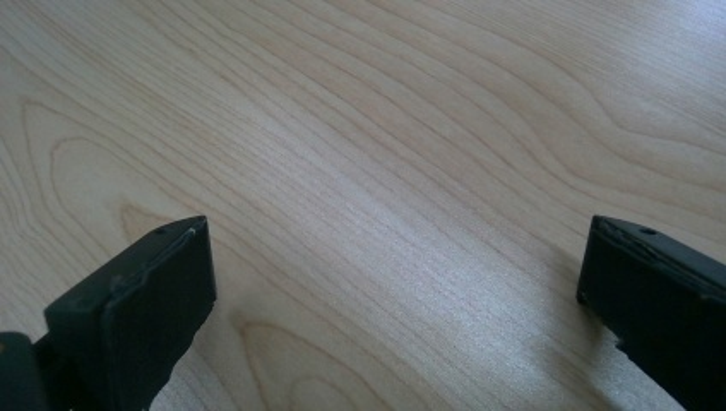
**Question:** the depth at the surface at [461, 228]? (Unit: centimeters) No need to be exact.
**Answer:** 11

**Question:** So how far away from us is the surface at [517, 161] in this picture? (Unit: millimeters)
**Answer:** 115

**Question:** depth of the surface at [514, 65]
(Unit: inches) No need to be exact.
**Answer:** 5

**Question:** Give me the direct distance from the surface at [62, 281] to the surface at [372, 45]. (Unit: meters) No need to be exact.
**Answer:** 0.13

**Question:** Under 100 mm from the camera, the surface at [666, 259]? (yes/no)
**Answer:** Yes

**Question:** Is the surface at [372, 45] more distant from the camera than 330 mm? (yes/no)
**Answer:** No

